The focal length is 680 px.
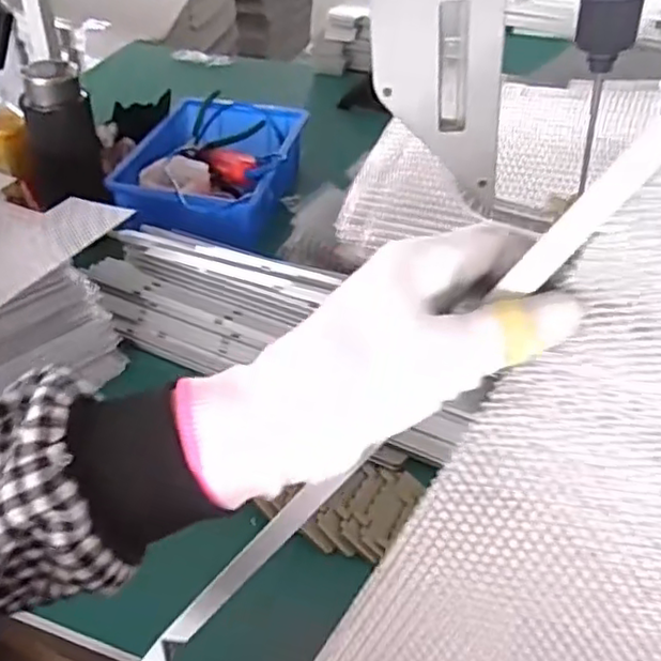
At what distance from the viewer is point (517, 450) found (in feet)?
0.95

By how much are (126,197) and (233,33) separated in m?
1.50

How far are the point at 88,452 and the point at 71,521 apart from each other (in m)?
0.02

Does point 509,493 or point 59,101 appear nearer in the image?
point 509,493

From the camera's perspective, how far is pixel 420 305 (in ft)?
0.83

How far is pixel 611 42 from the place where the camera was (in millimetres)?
345

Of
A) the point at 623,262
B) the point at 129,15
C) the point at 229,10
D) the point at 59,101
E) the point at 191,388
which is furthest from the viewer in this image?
the point at 229,10

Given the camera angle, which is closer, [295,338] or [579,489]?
[295,338]

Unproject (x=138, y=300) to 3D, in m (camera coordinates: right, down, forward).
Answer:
(-0.219, -0.035, 0.771)

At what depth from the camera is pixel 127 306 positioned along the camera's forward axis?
76.2cm

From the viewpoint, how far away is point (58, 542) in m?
0.22

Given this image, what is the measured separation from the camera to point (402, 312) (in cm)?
24.7

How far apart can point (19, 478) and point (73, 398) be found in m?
0.04

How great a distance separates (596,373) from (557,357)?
0.02m

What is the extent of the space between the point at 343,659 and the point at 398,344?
0.584 feet

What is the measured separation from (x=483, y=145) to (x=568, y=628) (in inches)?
9.69

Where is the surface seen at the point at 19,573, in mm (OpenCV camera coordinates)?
(-115, 90, 239)

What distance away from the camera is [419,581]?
0.997 ft

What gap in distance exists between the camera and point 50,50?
1.07 metres

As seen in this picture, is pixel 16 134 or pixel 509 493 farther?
pixel 16 134

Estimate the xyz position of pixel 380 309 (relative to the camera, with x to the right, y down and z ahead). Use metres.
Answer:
(0.017, -0.007, 0.246)

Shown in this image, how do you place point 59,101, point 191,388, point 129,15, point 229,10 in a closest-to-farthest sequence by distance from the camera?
point 191,388
point 59,101
point 129,15
point 229,10

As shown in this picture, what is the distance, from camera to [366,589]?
0.31 meters
